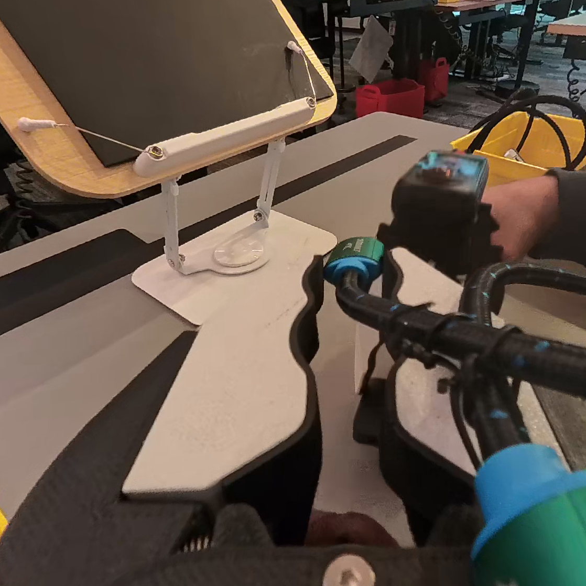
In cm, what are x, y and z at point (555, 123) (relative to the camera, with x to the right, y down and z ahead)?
(38.7, -24.6, 56.2)

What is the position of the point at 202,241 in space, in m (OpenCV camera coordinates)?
(-0.113, -0.069, 0.593)

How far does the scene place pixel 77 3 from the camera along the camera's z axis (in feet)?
1.307

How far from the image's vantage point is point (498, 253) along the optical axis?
27.2 cm

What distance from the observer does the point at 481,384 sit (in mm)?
69

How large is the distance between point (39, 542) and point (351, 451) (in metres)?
0.292

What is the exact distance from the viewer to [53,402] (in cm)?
40.9

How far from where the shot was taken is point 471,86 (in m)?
3.760

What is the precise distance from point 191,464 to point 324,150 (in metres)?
0.843

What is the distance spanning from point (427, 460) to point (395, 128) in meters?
0.955

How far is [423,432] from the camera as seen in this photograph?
68 mm

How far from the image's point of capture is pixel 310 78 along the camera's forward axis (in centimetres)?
47.4

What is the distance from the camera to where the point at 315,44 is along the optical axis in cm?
286.5

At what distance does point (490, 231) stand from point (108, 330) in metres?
0.393

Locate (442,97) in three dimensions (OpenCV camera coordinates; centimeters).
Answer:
(134.2, -171.1, 351.6)

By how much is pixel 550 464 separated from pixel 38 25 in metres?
0.467

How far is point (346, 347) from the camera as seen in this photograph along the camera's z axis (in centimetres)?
41.5
